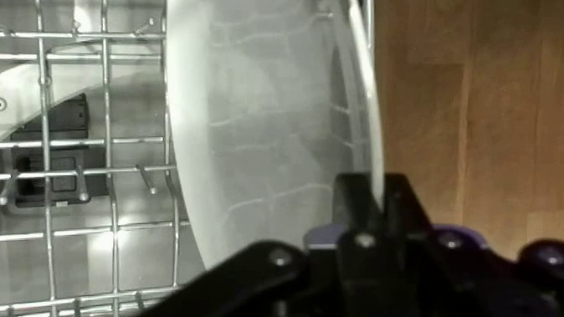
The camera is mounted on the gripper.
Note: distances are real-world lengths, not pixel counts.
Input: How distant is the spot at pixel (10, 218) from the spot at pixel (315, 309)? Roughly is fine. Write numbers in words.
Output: Three hundred sixty-one millimetres.
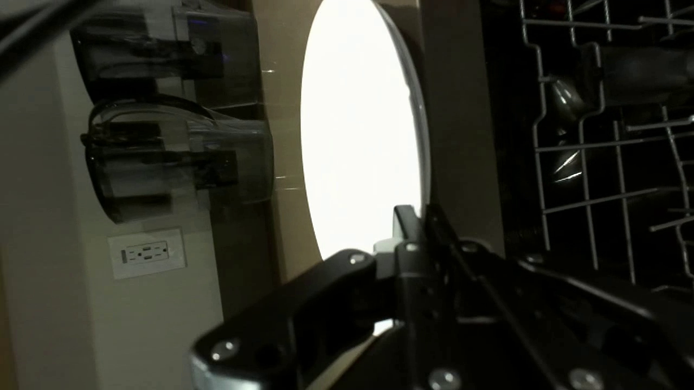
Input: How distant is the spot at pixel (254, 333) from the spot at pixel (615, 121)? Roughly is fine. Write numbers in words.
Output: Four hundred twenty-seven millimetres.
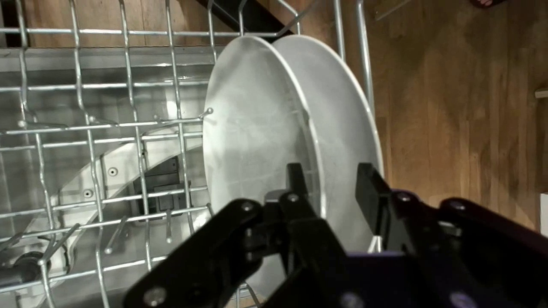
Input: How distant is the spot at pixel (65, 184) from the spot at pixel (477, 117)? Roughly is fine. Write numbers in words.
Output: One thousand two hundred seventy-nine millimetres.
